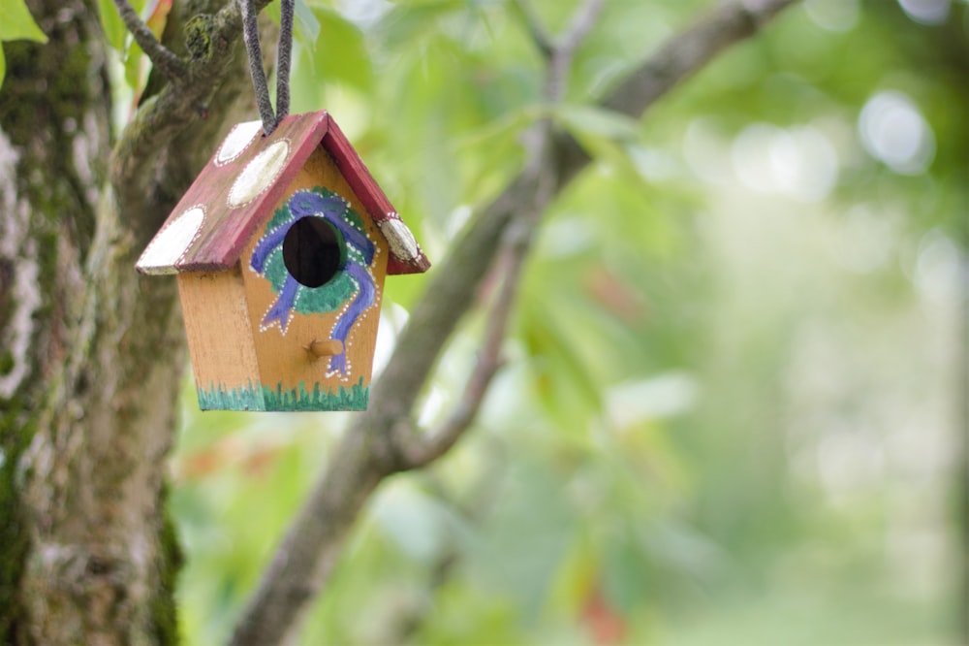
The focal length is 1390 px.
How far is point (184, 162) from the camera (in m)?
0.682
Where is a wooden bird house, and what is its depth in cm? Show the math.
Location: (282, 269)
Opposite edges: (276, 408), (291, 117)
Span in pixels = √((291 - 276)² + (408 - 117)²) = 291 px
Physical span ≈ 13.0 cm
Distance from the camera = focal length · physical span / span in pixels = 1390 · 13.0 / 291 = 62.1 cm
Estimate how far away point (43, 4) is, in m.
0.757
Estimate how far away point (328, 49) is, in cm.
79.4
